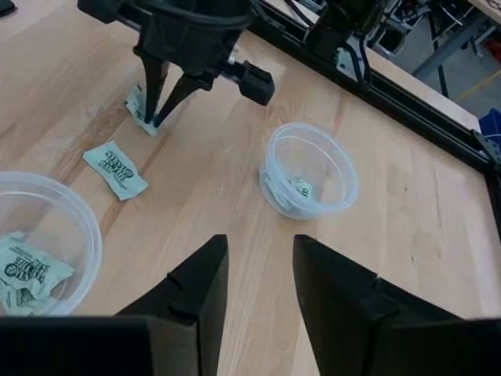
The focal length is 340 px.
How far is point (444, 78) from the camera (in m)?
2.868
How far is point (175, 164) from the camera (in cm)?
34.1
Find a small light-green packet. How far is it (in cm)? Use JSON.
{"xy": [106, 160], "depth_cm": 30.9}
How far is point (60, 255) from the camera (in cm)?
25.5
